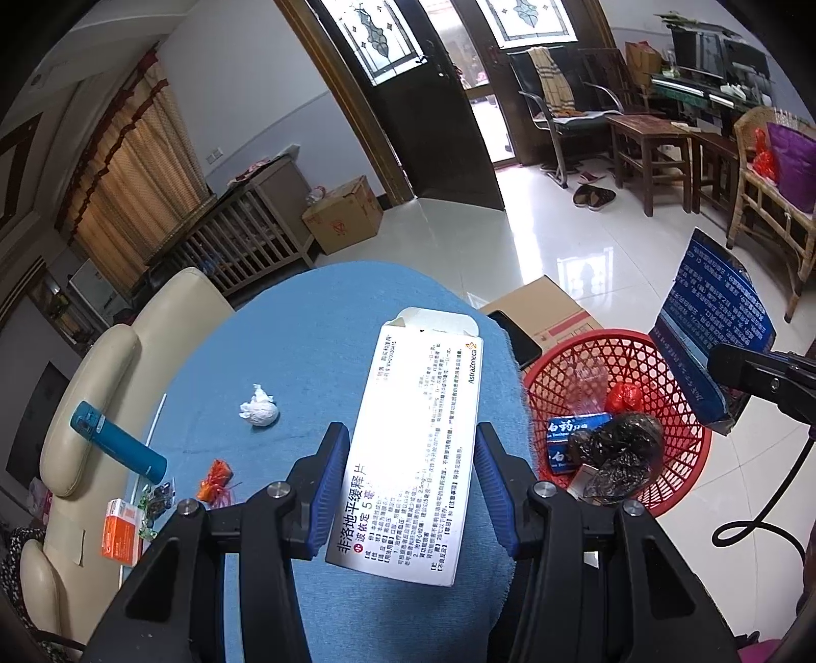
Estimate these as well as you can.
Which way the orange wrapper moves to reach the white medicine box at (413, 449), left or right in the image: right.
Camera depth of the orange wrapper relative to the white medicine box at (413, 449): farther.
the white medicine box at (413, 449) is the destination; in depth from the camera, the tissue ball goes closer
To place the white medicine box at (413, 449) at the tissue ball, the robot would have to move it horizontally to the left in the image.
